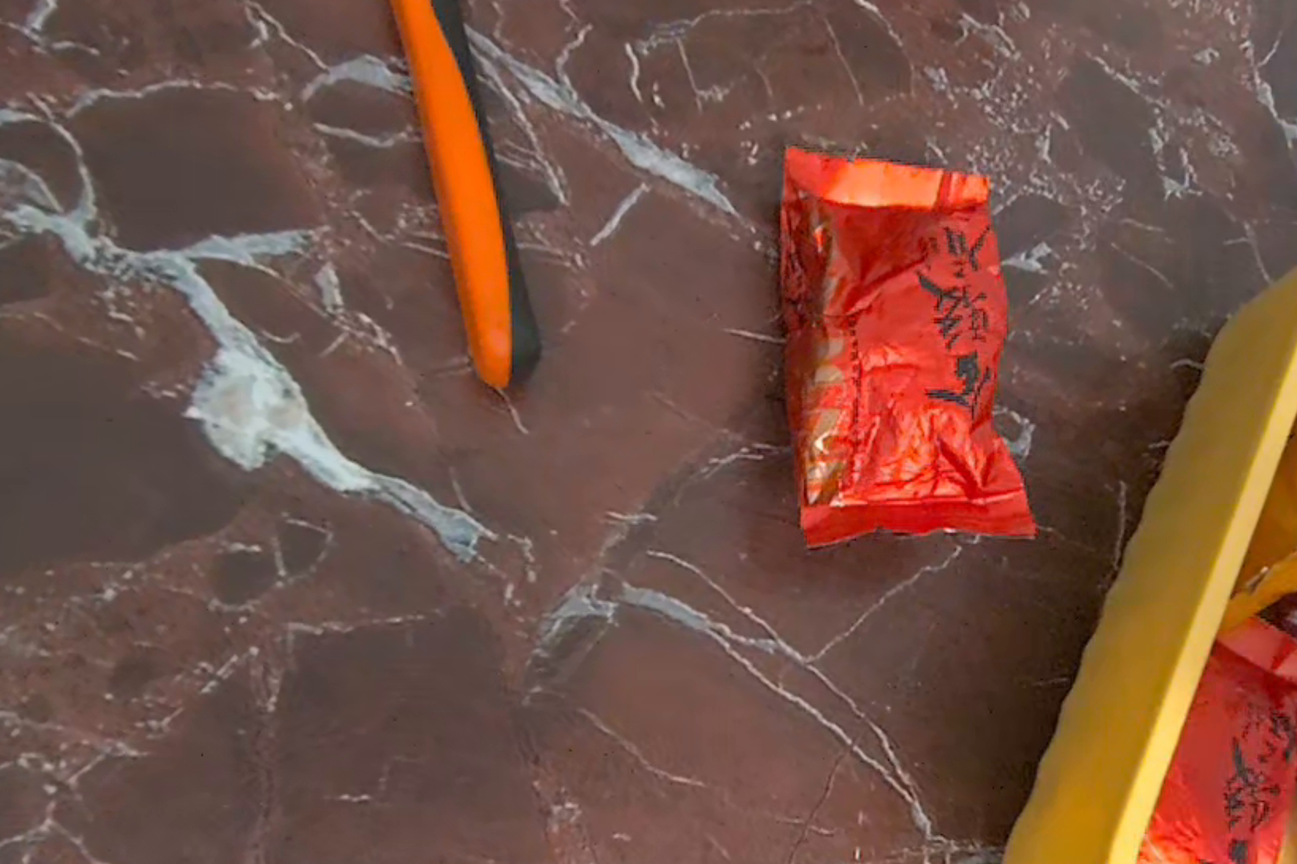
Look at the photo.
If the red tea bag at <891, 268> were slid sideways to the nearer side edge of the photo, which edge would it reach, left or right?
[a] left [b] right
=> b
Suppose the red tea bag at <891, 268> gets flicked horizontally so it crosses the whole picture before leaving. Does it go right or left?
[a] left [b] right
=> a
